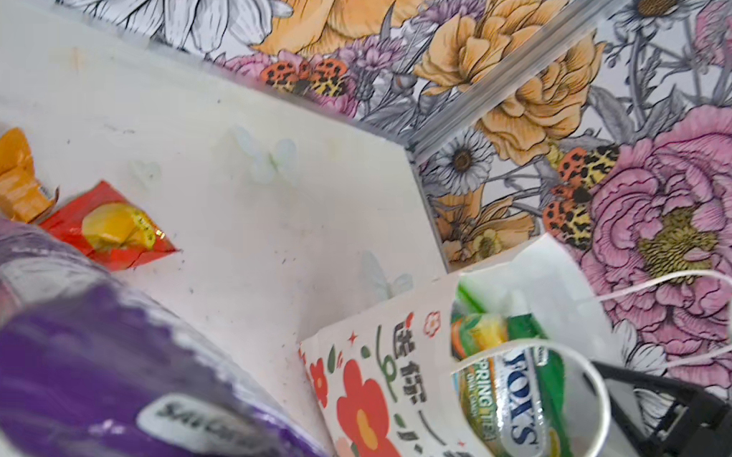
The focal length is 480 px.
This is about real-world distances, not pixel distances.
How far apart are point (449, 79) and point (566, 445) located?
0.650 m

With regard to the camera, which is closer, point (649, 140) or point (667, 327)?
point (667, 327)

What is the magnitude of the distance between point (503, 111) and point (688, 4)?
0.291 meters

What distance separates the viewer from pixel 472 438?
301mm

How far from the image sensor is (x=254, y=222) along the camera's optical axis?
57.9cm

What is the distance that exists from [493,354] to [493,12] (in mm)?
575

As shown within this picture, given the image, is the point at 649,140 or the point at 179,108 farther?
the point at 649,140

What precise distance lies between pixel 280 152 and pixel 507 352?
1.382 ft

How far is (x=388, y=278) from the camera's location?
2.359ft

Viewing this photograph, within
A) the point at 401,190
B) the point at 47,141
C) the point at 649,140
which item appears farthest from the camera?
the point at 401,190

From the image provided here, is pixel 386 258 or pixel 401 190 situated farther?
pixel 401 190

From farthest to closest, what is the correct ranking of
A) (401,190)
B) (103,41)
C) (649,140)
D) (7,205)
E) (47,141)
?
(401,190)
(649,140)
(103,41)
(47,141)
(7,205)

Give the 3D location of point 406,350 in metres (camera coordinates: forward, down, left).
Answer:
(0.349, 0.083, -0.028)

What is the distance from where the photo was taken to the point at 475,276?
40.0 centimetres

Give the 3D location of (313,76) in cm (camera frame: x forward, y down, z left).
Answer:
(77.8, -22.5, 8.7)

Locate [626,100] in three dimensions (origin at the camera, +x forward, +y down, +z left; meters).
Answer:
(0.777, -0.180, -0.391)

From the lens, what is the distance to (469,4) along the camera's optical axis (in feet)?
2.483

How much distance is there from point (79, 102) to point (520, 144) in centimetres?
69.5

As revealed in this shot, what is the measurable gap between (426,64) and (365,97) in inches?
4.47

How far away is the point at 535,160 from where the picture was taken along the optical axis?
2.841 feet

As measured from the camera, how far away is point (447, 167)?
99.4cm

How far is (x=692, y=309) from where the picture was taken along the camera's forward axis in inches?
26.89

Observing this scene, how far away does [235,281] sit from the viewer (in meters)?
0.517
